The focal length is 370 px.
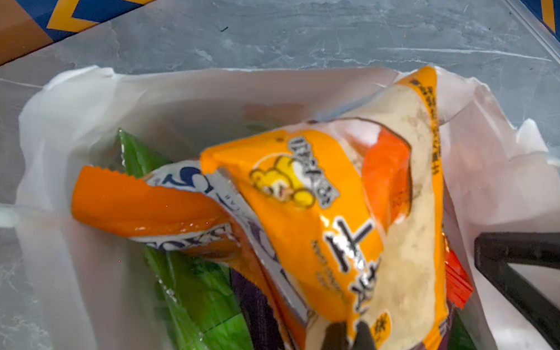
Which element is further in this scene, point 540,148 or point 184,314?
point 184,314

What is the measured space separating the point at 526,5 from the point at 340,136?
60.1 centimetres

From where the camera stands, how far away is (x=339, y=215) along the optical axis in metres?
0.09

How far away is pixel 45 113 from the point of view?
0.15 m

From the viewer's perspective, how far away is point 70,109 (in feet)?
0.51

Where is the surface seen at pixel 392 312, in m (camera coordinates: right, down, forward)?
(0.032, 0.035, 0.104)

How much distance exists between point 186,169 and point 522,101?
1.416ft

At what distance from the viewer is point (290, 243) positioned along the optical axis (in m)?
0.09

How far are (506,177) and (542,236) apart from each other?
0.98 inches

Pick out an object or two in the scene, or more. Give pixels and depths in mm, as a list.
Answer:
- green plastic packet (204, 310): 185 mm

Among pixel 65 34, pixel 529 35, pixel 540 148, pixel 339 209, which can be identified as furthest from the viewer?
pixel 65 34

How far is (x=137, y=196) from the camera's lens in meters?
0.15

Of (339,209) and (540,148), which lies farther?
(540,148)

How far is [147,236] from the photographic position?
0.511ft

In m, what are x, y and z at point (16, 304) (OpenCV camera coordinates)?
(-0.224, 0.103, 0.393)

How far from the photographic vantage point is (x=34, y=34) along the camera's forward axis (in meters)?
0.48

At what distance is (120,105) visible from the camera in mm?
166

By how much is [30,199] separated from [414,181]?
4.89 inches
